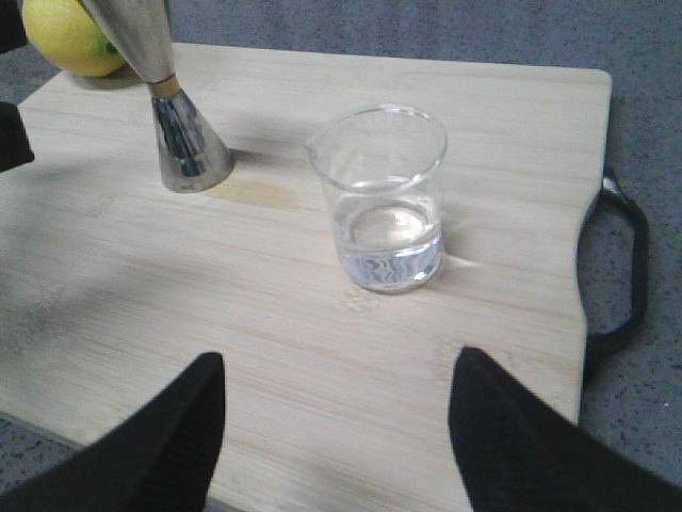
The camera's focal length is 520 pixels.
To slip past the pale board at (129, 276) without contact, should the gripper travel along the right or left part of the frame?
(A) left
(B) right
B
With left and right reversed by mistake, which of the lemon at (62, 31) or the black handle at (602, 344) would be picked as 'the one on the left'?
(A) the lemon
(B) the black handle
B
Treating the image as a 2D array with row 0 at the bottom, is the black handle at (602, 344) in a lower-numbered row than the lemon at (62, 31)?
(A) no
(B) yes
B
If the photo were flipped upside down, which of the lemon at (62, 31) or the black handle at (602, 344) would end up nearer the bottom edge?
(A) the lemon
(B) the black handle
A
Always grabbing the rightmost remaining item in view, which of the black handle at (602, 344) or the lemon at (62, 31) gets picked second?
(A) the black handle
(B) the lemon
B
